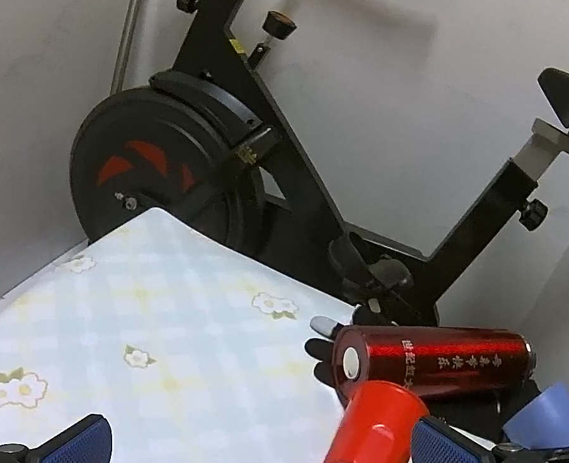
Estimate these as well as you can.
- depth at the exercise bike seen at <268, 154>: 85.1 cm.
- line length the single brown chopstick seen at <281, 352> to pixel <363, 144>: Not in frame.
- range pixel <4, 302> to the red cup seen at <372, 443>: 103.0 cm.
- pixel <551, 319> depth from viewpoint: 90.2 cm.
